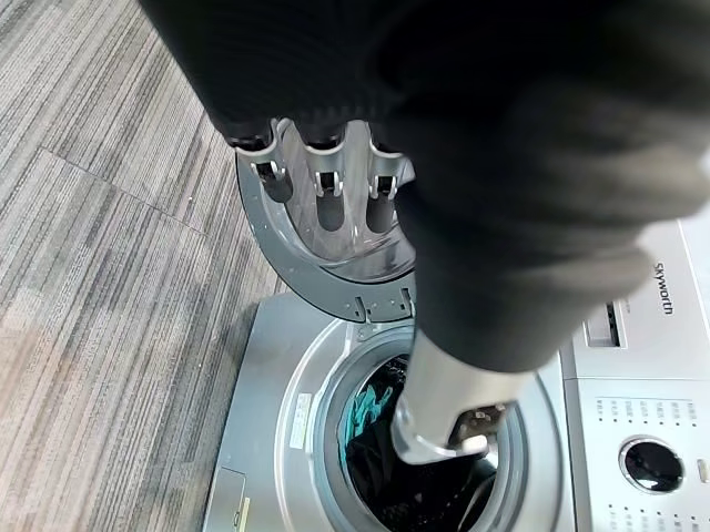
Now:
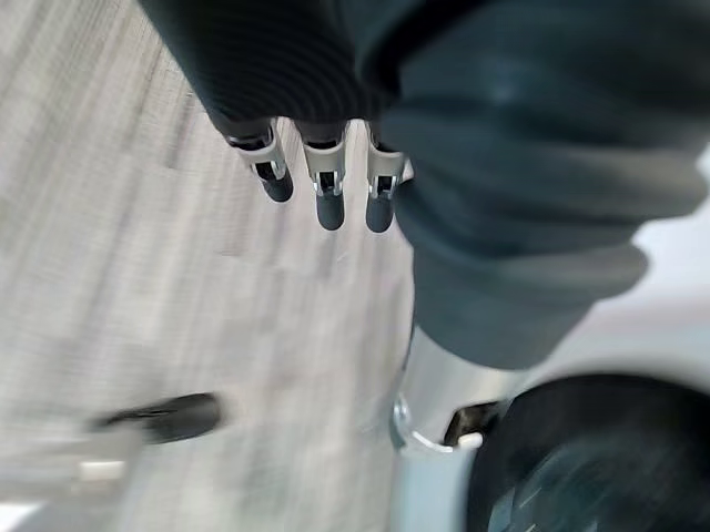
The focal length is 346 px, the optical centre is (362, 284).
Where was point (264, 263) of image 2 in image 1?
[99, 175]
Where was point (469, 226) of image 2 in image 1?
on the gripper
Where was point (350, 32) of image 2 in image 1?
on the gripper
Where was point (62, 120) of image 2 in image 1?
out of view
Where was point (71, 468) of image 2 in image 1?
out of view
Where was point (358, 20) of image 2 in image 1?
on the gripper
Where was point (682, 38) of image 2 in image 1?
on the gripper
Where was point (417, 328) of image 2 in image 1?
on the gripper
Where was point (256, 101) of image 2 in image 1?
on the gripper
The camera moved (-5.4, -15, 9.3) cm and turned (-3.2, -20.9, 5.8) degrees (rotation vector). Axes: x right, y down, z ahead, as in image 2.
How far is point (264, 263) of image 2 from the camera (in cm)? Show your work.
Match in image 1: (99, 175)
Lens distortion: small
Without the rotation = (99, 175) rotated by (3.2, 20.9, -5.8) degrees = (250, 192)
Parallax in y = 192 - 263 = -71 px
Pixels from centre = 192 - 284 = -92 px
Depth = (focal length × move down - pixels from centre × move ahead) / parallax = (346 × (-15) - (-92) × 9.3) / (-71) = (-5190 - (-855.6)) / (-71) = -4334.4 / (-71) = 61.0 cm
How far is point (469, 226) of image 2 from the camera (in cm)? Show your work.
Match in image 1: it moves with the camera, so can't triangulate
Depth ≈ 6.7 cm
